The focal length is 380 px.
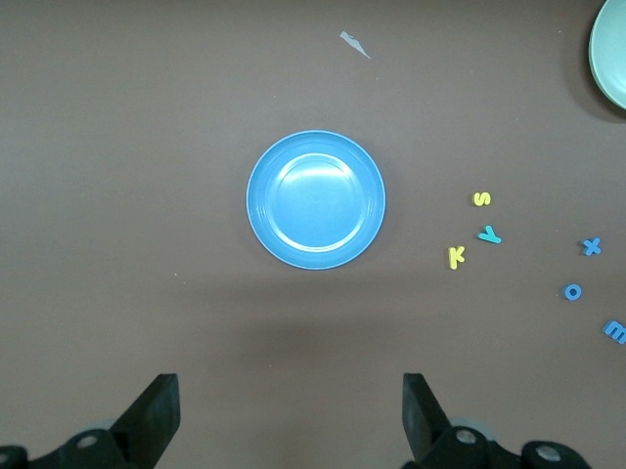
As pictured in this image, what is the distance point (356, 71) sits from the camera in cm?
54.5

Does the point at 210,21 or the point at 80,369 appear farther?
the point at 80,369

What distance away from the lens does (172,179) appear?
55.9 cm

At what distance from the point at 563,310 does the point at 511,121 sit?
0.986ft

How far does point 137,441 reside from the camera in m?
0.12

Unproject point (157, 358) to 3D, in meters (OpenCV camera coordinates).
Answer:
(-0.246, 0.186, 0.586)

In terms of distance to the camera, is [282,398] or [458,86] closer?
[458,86]

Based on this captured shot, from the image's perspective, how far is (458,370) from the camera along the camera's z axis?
23.22 inches

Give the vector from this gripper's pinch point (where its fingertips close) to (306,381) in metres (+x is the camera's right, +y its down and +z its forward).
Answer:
(-0.004, 0.161, 0.426)

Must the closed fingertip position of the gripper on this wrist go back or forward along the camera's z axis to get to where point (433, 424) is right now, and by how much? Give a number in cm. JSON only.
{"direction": "back", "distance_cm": 5.0}

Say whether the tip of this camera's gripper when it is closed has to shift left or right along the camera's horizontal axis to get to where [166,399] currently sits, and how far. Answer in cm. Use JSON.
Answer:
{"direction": "left", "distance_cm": 4.4}

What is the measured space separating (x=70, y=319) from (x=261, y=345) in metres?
0.30

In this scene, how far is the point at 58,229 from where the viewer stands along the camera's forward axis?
0.57 m

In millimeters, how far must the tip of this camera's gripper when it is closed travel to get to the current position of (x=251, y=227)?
419

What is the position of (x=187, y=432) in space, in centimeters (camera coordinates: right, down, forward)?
(-20.5, 30.8, 59.9)

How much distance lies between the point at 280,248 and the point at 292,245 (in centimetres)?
1.9

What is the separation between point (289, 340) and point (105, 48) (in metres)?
0.51

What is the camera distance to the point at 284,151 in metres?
0.54

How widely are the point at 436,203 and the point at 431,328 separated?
0.631ft

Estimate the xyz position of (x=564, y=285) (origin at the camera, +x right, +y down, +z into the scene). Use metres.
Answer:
(0.382, 0.072, 0.577)

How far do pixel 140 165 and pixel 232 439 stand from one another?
0.45 m

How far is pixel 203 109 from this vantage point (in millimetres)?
549

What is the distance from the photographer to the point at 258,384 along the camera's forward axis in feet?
1.94

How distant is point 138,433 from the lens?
0.12m

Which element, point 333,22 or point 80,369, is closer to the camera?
point 333,22
